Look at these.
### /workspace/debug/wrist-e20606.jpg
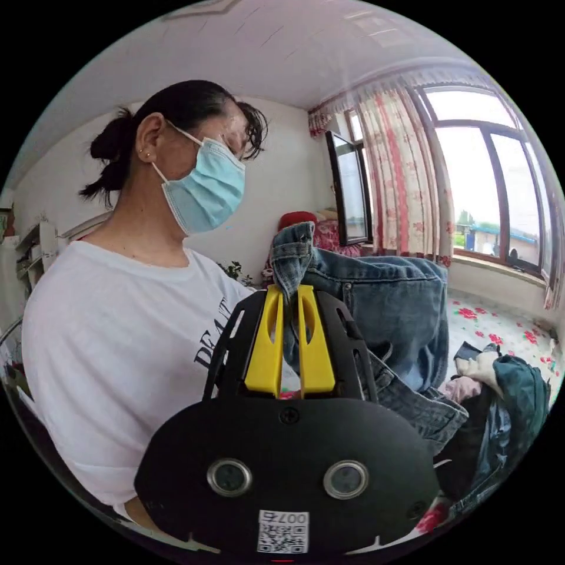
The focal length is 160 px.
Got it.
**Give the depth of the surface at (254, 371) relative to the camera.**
About 6.4 cm

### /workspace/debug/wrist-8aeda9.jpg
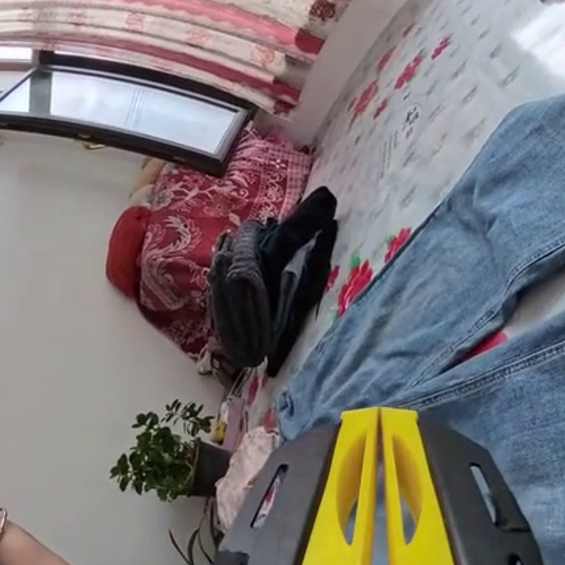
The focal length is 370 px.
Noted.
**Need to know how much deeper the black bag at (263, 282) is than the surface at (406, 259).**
About 41.2 cm

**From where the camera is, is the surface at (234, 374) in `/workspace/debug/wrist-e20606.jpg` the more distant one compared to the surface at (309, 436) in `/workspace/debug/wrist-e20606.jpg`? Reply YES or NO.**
YES

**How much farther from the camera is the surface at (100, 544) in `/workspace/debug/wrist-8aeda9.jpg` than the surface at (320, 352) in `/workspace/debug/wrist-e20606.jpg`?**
131.1 cm

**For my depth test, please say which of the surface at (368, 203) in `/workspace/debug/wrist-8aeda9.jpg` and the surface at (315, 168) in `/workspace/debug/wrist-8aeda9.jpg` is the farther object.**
The surface at (315, 168) in `/workspace/debug/wrist-8aeda9.jpg`

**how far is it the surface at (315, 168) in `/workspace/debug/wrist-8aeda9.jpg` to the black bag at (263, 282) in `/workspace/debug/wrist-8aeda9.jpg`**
About 111.5 cm

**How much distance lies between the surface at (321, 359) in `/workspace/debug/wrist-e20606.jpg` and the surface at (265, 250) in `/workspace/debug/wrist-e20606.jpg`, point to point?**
About 208.3 cm

